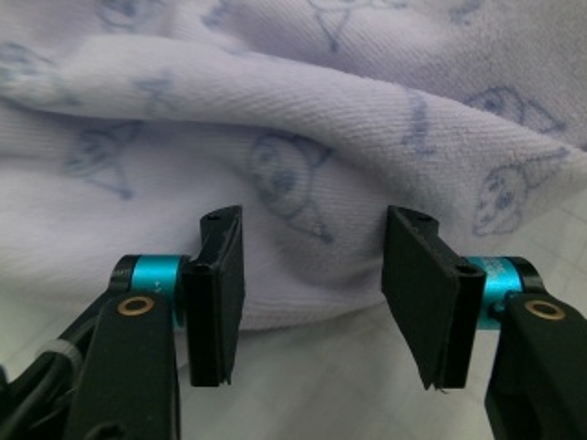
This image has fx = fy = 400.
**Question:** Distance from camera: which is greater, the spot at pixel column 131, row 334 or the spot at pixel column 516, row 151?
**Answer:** The spot at pixel column 516, row 151 is further.

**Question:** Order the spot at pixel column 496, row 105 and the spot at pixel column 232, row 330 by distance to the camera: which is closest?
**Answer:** I'd say the spot at pixel column 232, row 330.

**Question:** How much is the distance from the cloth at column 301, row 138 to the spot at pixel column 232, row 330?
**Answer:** Around 46 millimetres.

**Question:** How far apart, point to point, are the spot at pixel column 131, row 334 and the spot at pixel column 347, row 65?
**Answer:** roughly 81 millimetres

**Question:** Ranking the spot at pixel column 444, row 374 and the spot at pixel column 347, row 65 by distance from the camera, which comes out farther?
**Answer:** That's the spot at pixel column 347, row 65.

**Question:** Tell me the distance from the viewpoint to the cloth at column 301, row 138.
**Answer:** About 95 millimetres from the camera.

